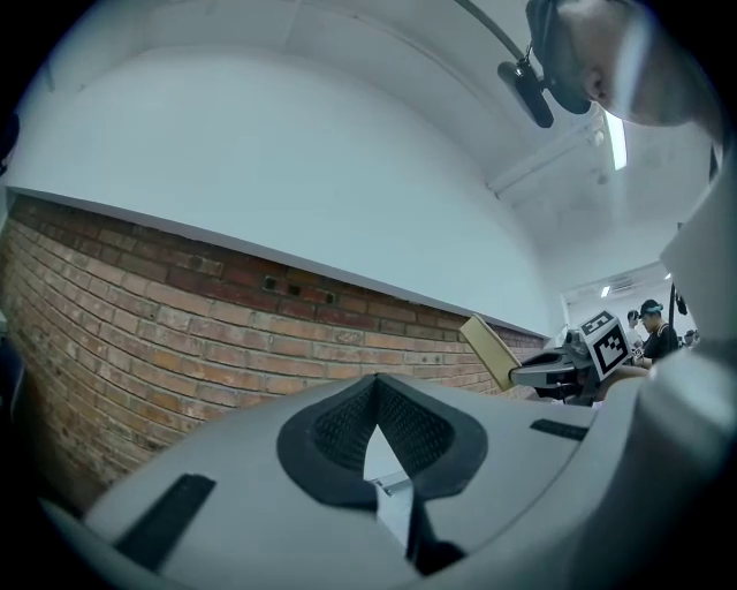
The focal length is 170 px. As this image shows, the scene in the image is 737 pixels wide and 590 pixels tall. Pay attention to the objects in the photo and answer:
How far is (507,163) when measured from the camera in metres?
1.41

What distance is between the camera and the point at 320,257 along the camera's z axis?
17.60 inches

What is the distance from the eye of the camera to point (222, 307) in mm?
415

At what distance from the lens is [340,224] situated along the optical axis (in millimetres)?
500

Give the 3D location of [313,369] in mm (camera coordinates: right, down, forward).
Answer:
(-178, 241, 504)

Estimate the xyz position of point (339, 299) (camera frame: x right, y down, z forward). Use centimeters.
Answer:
(-10.9, 2.3, 59.7)

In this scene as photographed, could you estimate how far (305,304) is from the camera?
21.21 inches

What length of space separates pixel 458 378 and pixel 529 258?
196.4cm

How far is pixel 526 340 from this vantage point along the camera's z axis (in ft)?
4.98

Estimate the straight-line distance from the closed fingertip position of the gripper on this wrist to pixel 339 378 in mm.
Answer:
496

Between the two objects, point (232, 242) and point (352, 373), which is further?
point (352, 373)

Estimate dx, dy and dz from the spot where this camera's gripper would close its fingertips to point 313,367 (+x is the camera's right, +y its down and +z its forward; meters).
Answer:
(-0.186, 0.180, 0.396)

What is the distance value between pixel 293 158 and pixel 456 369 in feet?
3.81

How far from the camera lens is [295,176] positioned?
18.05 inches

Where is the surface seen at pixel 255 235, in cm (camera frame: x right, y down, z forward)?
(-28.5, -14.0, 37.3)

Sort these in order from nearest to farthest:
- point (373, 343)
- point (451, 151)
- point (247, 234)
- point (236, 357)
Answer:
1. point (247, 234)
2. point (236, 357)
3. point (373, 343)
4. point (451, 151)

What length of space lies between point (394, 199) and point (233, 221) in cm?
56.5

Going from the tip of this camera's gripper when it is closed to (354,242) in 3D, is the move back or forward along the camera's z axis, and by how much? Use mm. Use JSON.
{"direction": "forward", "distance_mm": 400}

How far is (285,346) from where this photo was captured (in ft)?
1.57

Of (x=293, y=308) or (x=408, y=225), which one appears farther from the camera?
(x=408, y=225)

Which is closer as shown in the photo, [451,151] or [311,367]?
[311,367]

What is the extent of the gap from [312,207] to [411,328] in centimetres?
59.0

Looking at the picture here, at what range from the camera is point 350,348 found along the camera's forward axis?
57.8 centimetres

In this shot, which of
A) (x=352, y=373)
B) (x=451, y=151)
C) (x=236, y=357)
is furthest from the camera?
(x=451, y=151)

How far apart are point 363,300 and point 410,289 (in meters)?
0.18

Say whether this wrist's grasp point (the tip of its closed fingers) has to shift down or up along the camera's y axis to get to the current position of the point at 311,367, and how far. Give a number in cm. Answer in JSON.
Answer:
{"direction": "down", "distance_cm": 17.9}

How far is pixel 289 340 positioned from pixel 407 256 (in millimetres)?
480
